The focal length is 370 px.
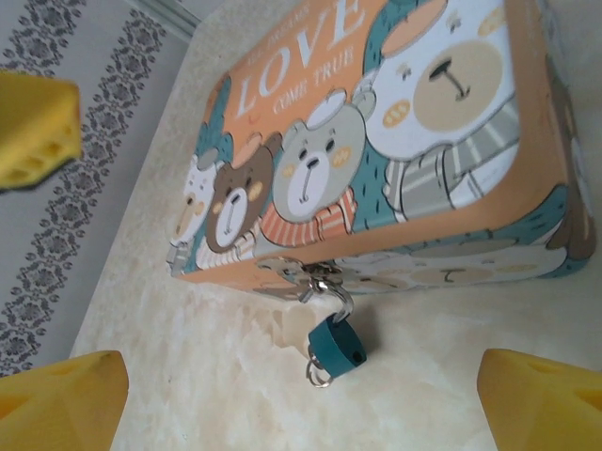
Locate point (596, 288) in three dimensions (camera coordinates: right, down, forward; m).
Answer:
(0.092, 0.019, 0.114)

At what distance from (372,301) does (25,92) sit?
0.18 metres

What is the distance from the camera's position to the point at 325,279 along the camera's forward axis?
14.6cm

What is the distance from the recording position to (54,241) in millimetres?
634

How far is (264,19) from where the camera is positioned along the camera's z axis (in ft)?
1.38

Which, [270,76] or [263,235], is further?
[270,76]

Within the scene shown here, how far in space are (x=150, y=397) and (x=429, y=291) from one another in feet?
0.92

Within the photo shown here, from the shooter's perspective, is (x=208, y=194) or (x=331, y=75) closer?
(x=331, y=75)

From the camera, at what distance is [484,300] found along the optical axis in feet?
0.46

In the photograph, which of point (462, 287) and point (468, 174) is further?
point (462, 287)

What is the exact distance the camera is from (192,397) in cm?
27.2

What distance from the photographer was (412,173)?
90 mm

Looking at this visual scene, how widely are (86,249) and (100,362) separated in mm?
675

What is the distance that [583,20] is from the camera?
145 millimetres

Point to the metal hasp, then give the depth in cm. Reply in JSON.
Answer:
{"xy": [310, 276], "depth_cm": 14.6}

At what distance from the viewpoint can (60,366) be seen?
81mm

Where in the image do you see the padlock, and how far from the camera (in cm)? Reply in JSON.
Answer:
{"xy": [336, 345], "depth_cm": 15.5}

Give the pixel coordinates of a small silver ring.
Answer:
(316, 379)

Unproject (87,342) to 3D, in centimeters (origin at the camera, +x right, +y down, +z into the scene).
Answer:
(-31.3, 16.6, 53.8)

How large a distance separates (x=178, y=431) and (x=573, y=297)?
0.27m
